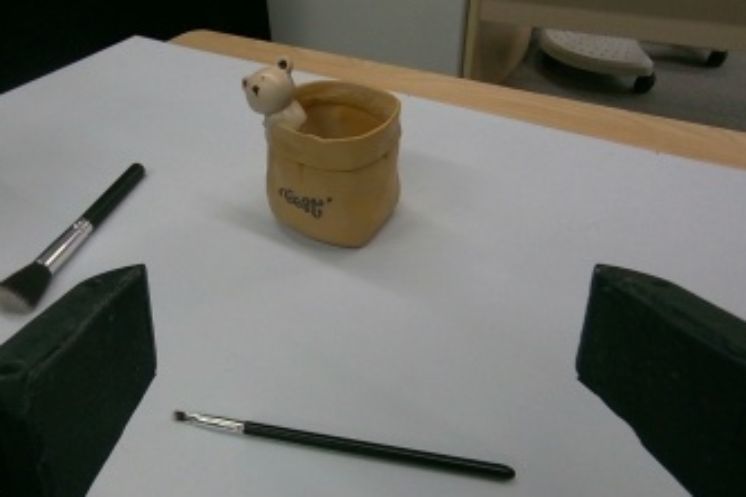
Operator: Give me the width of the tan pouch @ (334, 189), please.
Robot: Just about 7.2 centimeters.
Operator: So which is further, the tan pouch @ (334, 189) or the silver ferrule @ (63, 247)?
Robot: I think the silver ferrule.
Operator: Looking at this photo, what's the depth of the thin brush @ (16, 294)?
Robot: Close to 27.8 centimeters.
